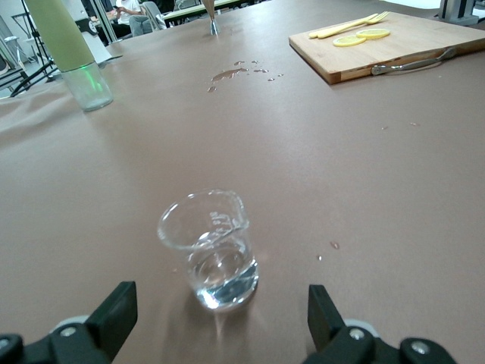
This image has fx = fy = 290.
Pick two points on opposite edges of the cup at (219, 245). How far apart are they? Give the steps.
True size ≈ 5.3 cm
Edges: (184, 268), (247, 228)
Size in the image = √((247 − 184)² + (268 − 228)²) = 75 px
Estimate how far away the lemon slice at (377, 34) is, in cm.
49.2
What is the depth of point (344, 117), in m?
0.342
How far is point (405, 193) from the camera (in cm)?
22.2
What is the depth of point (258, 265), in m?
0.198
